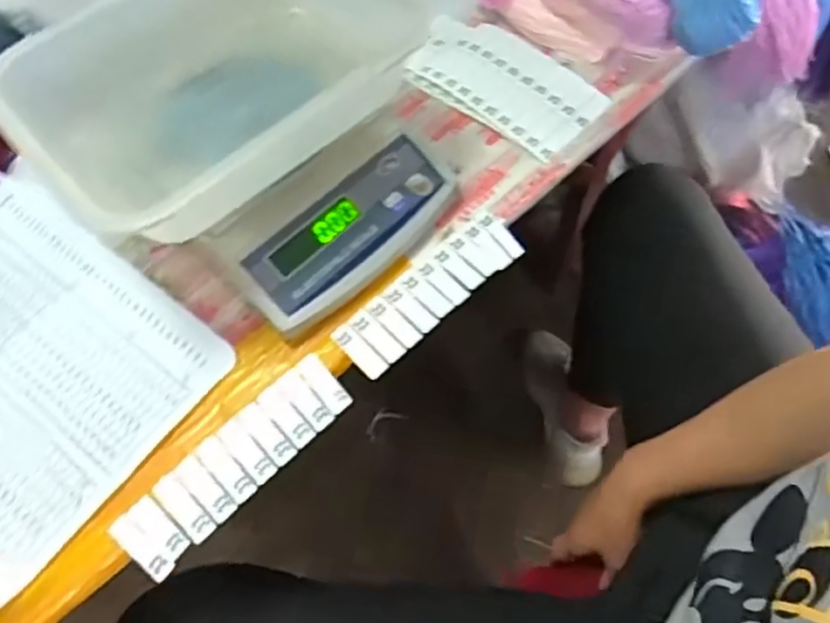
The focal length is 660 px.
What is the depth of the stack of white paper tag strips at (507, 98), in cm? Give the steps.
Opposite edges: (431, 23), (595, 121)
Physical span ≈ 18.5 cm
Span in the image = √((595 − 431)² + (121 − 23)²) = 191 px
Distance = focal length × physical span / span in the image = 660 × 18.5 / 191 = 63.9 cm
